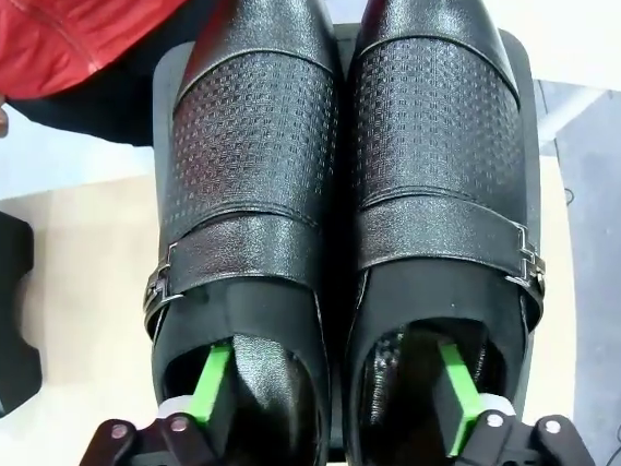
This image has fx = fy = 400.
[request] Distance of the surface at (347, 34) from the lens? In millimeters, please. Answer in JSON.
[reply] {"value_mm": 193}
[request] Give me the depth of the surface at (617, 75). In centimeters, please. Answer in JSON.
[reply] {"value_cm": 29.8}
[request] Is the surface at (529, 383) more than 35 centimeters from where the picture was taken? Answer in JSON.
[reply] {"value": false}
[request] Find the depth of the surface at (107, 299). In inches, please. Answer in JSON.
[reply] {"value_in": 12.1}
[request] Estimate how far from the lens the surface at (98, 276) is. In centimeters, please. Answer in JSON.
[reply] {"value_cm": 31.2}
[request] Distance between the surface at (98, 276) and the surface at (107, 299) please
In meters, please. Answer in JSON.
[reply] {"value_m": 0.022}
